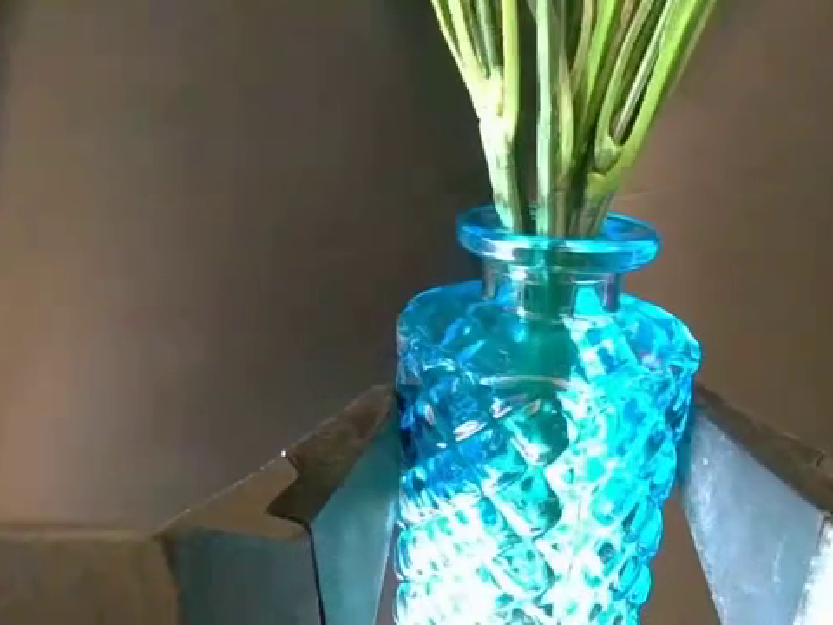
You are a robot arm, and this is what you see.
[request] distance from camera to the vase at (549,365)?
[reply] 8.3 cm
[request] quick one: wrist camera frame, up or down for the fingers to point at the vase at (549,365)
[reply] up
